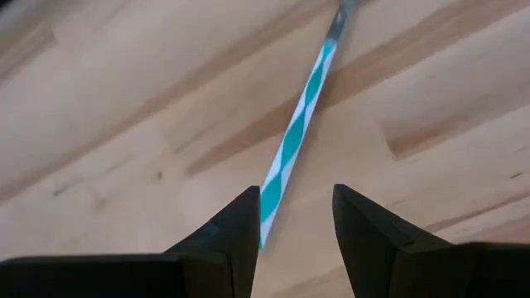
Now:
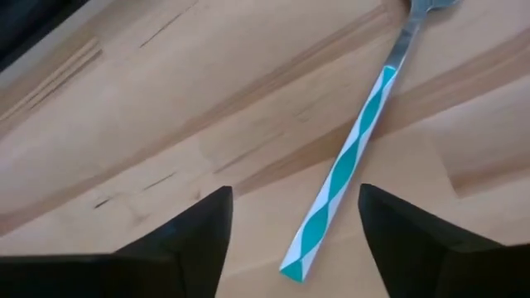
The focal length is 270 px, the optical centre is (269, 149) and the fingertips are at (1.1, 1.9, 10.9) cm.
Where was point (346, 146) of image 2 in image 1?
[294, 119]
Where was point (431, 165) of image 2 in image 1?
[371, 132]
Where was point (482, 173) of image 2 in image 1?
[415, 136]
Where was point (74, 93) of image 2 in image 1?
[24, 79]
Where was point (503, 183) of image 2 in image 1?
[433, 144]
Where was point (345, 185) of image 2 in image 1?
[295, 156]
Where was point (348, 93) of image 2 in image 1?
[293, 69]
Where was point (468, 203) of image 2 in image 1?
[405, 164]
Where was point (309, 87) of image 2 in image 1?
[256, 65]
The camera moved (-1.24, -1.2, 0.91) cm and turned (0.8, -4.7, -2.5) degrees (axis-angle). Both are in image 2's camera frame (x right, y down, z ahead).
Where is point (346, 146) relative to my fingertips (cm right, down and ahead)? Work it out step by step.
Same point in image 1: (294, 119)
Lens distortion: small
Without the rotation = (294, 119) rotated by (-0.8, 4.7, 2.5) degrees = (318, 124)
Shift in x = 318 - 346 = -28 px
Pixels from centre = 318 - 269 = 49 px
Depth = (focal length * move right - pixels from centre * move ahead) / shift = (270 * (-1.24) - 49 * 0.91) / (-28) = (-334.8 - 44.59) / (-28) = -379.39 / (-28) = 13.5 cm
Right of the camera = (x - centre x) * depth / focal length = (346 - 269) * 13.5 / 270 = 3.9 cm
Down from the camera = (y - centre y) * depth / focal length = (146 - 149) * 13.5 / 270 = -0.1 cm
Offset = (right, down, depth) - fingertips = (3.9, -0.1, 13.5) - (1.1, 1.9, 10.9) = (2.8, -2.0, 2.6) cm
If I closed now, would that point be between the fingertips? no
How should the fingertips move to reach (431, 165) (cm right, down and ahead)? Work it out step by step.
Same point in image 1: (371, 132)
Lens distortion: small
Without the rotation = (371, 132) rotated by (-0.8, 4.7, 2.5) degrees = (398, 140)
Shift in x = 398 - 431 = -33 px
Pixels from centre = 398 - 269 = 129 px
Depth = (focal length * move right - pixels from centre * move ahead) / shift = (270 * (-1.24) - 129 * 0.91) / (-33) = (-334.8 - 117.39) / (-33) = -452.19 / (-33) = 13.7 cm
Right of the camera = (x - centre x) * depth / focal length = (431 - 269) * 13.7 / 270 = 8.2 cm
Down from the camera = (y - centre y) * depth / focal length = (165 - 149) * 13.7 / 270 = 0.8 cm
Offset = (right, down, depth) - fingertips = (8.2, 0.8, 13.7) - (1.1, 1.9, 10.9) = (7.1, -1.1, 2.8) cm
If I closed now, would that point be between the fingertips? no
